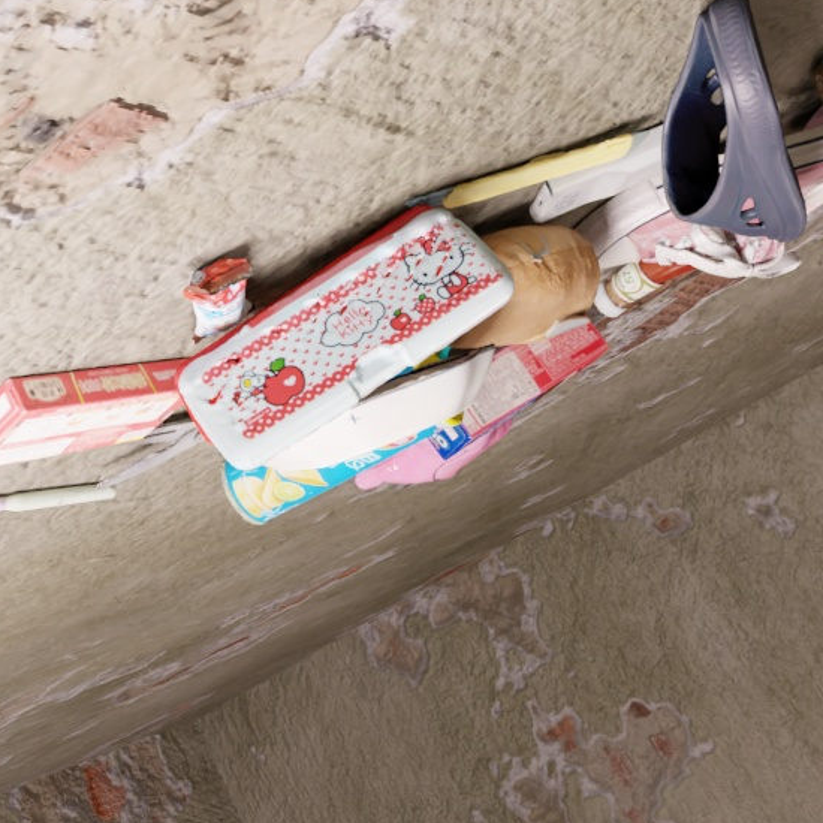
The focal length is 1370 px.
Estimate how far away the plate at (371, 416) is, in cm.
94.7
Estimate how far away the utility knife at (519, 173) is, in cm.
88.4
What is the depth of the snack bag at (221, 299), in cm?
81.6
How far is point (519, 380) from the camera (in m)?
1.242
